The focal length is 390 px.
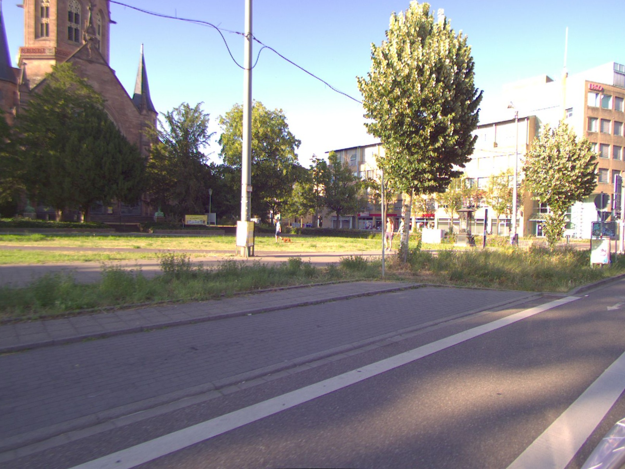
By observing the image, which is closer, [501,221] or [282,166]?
[282,166]

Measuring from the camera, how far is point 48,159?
32555 mm

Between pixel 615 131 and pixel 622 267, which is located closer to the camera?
pixel 622 267

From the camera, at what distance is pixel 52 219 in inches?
1532

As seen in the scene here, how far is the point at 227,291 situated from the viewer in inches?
293

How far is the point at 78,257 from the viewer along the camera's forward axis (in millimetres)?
11437

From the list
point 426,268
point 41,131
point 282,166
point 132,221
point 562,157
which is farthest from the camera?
point 132,221

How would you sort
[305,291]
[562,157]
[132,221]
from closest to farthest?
[305,291], [562,157], [132,221]

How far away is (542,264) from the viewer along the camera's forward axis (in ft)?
38.8

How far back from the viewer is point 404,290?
898 centimetres

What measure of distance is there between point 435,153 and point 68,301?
361 inches

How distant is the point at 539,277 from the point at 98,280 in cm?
1139

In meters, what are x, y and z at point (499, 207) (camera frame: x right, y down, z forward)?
(31.55, -4.32, 64.77)

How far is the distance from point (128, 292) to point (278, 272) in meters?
3.70

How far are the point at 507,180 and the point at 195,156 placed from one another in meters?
49.3

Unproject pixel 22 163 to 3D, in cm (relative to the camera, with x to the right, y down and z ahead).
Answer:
(-2465, -580, 3320)

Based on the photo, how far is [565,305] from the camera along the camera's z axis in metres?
7.80

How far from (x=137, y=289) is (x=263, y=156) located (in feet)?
113

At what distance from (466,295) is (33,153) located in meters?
39.8

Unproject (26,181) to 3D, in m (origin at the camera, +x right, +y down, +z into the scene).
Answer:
(-24.04, -4.33, 32.87)

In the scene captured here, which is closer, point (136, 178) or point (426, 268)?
point (426, 268)

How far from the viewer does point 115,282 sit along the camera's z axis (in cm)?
725

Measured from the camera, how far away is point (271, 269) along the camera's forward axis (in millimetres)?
9798
